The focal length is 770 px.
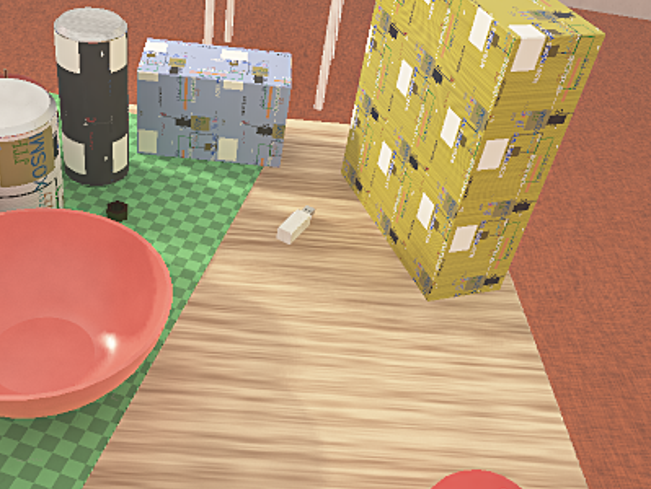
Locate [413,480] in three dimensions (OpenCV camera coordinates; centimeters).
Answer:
(5.1, 13.7, 45.0)

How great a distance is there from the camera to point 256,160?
67.2 centimetres

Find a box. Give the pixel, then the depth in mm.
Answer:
(212, 103), 634 mm

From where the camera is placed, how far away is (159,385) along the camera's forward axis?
1.549ft

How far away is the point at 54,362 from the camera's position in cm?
46.5

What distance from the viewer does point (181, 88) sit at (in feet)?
2.048

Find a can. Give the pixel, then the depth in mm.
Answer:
(93, 95), 558 mm

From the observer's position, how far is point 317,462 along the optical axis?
0.448 metres

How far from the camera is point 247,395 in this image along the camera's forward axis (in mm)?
478

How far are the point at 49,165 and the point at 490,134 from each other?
28.9 cm

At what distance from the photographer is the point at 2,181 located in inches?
19.21

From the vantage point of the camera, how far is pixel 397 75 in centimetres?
57.3

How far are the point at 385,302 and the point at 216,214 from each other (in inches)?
6.11

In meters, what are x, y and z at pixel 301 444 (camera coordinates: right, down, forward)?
(-0.015, 0.119, 0.456)
